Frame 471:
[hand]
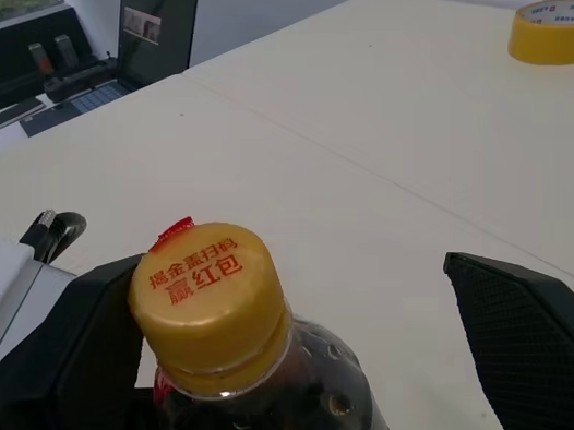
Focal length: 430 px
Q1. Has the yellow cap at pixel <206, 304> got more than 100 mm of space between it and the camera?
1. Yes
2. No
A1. 2

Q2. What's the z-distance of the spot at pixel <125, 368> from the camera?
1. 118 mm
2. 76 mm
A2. 2

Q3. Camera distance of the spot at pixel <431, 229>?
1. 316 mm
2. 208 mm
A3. 1

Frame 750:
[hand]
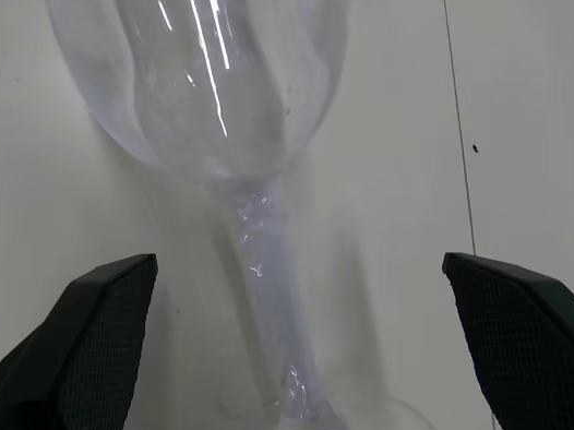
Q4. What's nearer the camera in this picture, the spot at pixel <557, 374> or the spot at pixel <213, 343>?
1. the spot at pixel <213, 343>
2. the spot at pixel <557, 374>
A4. 2

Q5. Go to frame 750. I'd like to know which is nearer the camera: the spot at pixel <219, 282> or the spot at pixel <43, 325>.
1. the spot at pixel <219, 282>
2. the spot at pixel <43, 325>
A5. 2

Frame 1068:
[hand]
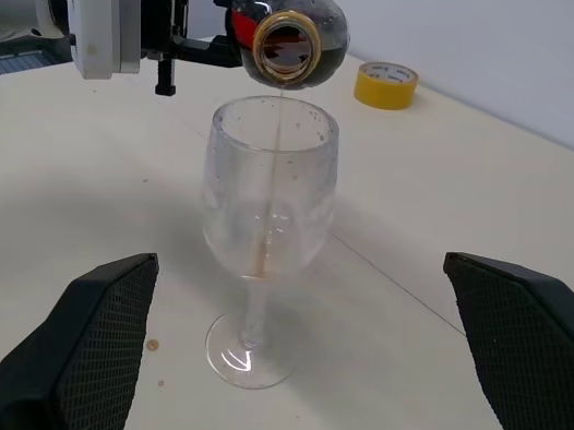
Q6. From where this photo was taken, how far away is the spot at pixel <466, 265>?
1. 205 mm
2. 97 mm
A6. 2

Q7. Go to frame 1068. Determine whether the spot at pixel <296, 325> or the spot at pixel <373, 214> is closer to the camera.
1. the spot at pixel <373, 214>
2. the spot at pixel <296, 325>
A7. 2

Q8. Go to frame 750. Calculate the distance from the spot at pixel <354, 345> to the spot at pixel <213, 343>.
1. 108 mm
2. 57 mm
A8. 2

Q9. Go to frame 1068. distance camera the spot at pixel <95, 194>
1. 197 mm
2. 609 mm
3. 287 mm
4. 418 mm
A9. 4

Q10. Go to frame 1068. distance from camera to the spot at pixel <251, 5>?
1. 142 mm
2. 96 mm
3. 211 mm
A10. 3

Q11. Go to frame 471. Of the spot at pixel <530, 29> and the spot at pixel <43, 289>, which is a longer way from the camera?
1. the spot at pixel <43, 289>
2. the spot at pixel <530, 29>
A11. 2

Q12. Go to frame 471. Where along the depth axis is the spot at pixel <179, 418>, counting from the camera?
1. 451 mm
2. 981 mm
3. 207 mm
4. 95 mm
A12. 4

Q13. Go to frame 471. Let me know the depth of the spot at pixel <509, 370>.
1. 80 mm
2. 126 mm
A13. 1

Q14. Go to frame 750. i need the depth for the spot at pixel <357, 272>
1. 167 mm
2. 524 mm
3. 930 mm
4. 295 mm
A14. 1

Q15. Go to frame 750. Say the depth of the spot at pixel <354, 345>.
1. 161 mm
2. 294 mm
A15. 1

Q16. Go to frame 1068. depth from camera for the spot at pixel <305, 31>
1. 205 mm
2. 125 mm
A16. 1

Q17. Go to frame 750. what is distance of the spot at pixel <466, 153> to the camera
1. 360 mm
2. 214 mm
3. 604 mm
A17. 2

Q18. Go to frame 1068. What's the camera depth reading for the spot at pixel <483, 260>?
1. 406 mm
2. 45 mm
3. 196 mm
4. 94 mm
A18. 4

